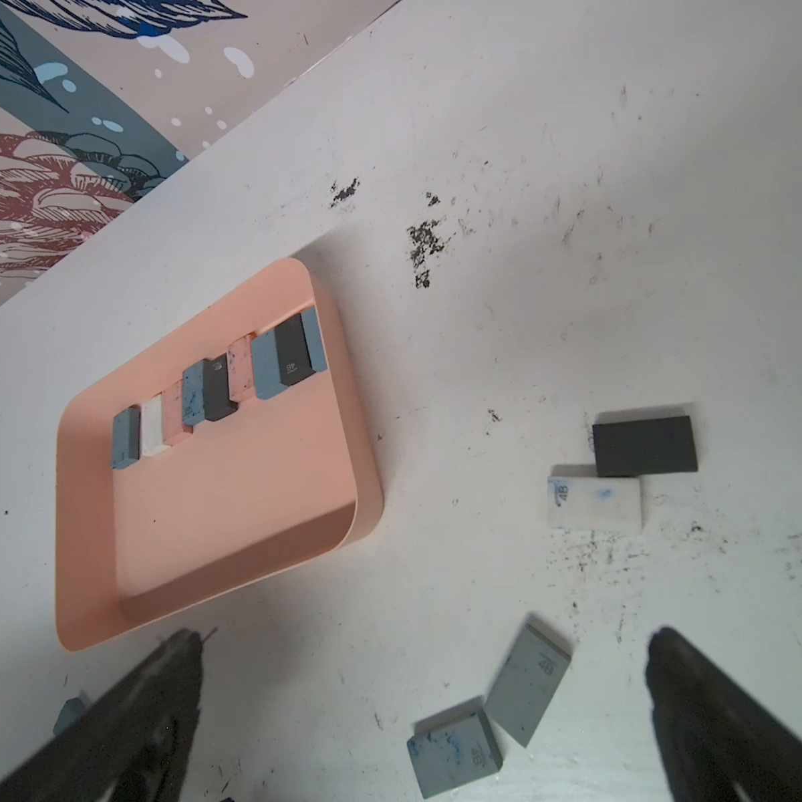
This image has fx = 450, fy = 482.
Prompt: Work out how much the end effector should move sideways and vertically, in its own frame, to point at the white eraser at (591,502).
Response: 82 mm right, 57 mm down

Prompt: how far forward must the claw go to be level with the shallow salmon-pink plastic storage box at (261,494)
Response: about 197 mm

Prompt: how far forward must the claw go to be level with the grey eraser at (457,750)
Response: about 67 mm

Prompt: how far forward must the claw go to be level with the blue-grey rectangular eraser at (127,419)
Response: about 278 mm

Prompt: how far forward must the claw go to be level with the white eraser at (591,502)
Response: about 118 mm

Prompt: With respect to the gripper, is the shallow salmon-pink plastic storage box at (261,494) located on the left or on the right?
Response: left

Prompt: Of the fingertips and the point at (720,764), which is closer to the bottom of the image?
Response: the point at (720,764)

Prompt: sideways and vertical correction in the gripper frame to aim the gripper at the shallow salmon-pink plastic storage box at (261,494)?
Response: 119 mm left, 115 mm down

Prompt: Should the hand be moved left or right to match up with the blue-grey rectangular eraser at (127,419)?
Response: left

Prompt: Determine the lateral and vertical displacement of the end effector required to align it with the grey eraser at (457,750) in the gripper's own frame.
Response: 15 mm right, 163 mm down

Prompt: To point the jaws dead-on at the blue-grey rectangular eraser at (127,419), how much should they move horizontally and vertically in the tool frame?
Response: 261 mm left, 104 mm down

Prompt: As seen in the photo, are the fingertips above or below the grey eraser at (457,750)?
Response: above

